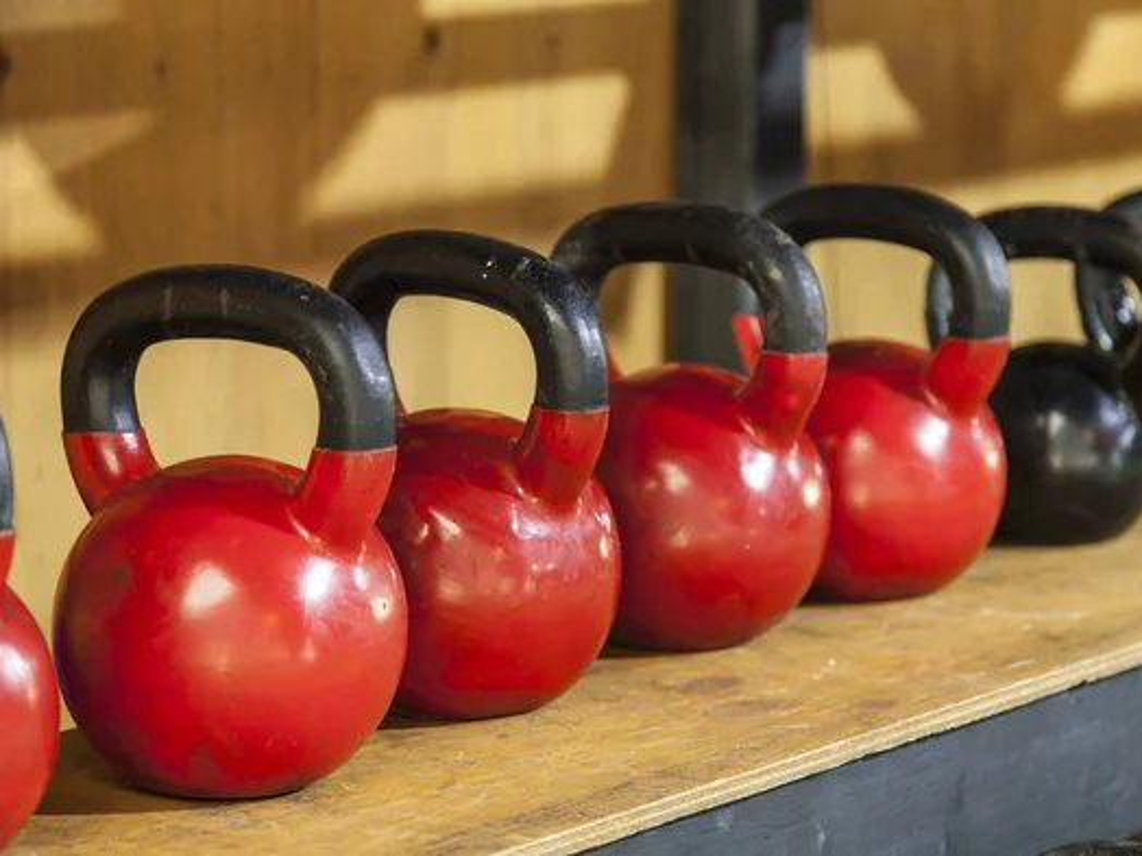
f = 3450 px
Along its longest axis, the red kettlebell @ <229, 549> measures 0.28m.
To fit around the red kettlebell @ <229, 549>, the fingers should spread 0.17m.
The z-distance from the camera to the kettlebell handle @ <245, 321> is 1.82m.
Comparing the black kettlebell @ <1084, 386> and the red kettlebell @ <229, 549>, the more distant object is the black kettlebell.
